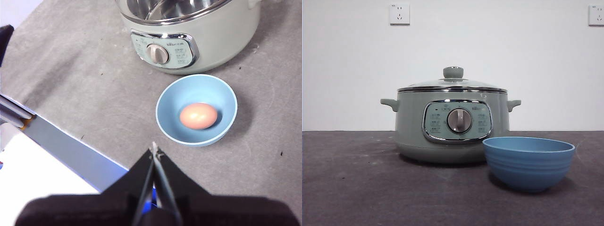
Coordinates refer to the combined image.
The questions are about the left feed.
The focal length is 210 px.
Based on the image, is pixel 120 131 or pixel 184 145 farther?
pixel 120 131

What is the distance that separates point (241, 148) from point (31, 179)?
390mm

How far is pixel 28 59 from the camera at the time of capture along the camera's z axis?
0.629 meters

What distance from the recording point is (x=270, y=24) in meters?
0.413

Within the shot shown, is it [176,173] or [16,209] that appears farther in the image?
[16,209]

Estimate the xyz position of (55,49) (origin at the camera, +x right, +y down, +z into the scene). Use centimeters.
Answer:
(-28.2, -18.1, 61.0)

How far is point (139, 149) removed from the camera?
0.375 m

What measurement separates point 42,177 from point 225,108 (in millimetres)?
360

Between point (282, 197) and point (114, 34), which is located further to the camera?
point (114, 34)

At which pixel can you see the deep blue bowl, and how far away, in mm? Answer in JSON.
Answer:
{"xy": [166, 105], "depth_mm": 355}

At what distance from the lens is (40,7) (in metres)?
0.775

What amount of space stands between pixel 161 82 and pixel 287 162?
254mm

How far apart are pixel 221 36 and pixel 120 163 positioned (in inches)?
10.49

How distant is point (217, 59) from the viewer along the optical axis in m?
0.360

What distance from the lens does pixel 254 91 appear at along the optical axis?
35.9 cm

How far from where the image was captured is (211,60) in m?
0.358

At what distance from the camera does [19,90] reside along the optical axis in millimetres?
569

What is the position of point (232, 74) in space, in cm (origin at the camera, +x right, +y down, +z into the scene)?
(14.1, -7.0, 38.9)
